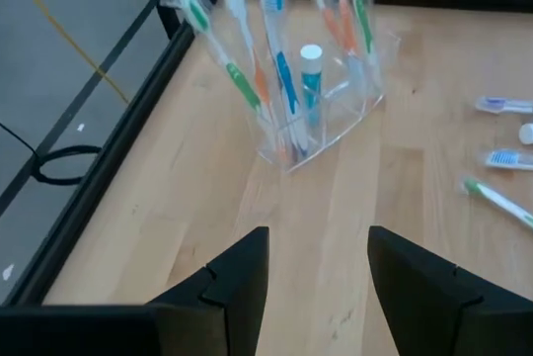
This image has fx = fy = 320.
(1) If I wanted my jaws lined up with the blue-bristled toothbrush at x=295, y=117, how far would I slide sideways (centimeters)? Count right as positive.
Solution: -0.3
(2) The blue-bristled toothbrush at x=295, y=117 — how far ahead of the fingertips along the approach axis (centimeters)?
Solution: 23.3
